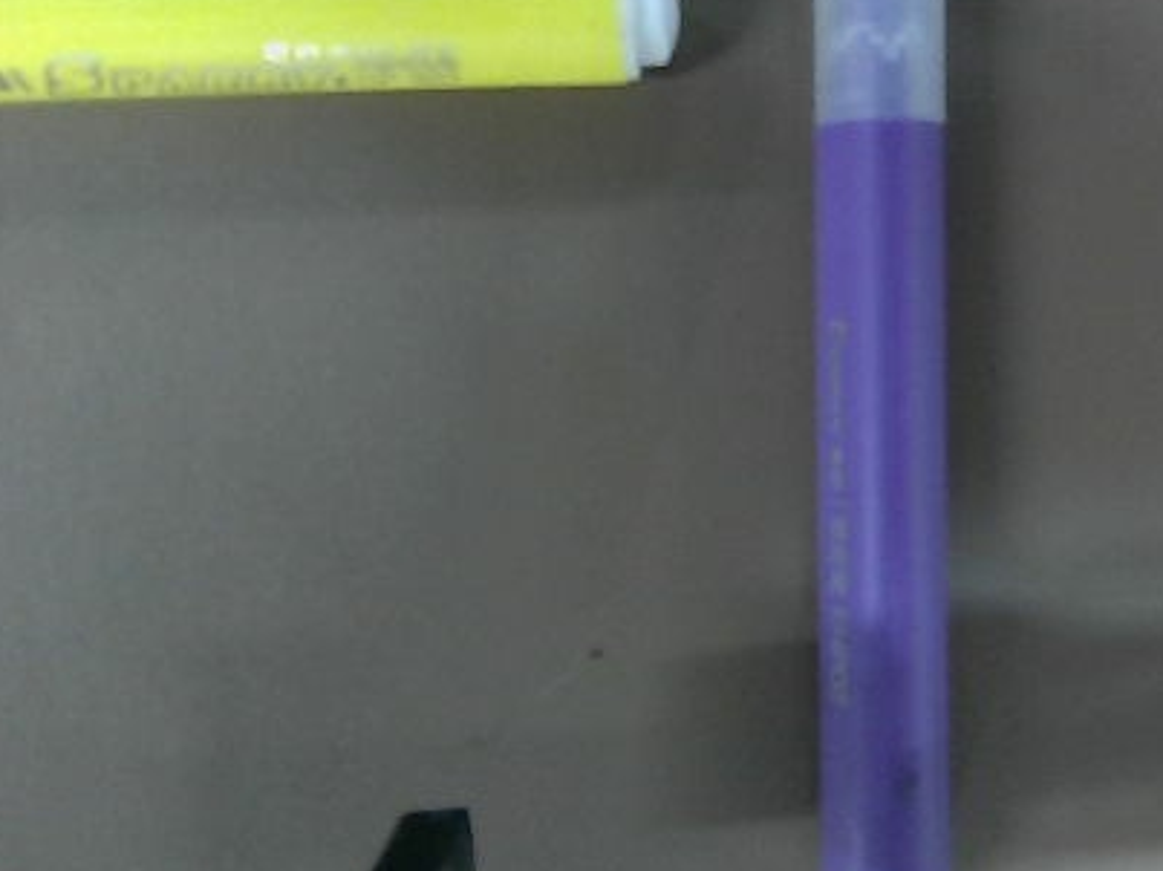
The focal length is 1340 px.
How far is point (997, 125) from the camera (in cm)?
16.7
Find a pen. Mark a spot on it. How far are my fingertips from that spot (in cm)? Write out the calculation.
Where the fingertips would meet: pixel (875, 832), depth ≈ 16.0 cm
Pen: pixel (881, 494), depth ≈ 15.7 cm
Forward = object depth - fingertip depth = 15.7 - 16.0 = -0.3 cm
Right of the fingertips ≈ 0.0 cm
Down from the fingertips ≈ -4.1 cm
Straight-line distance = sqrt(forward^2 + right^2 + down^2) = sqrt((-0.3)^2 + 0.0^2 + (-4.1)^2) = 4.1 cm
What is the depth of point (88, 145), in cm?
16.3
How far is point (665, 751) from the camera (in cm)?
17.0
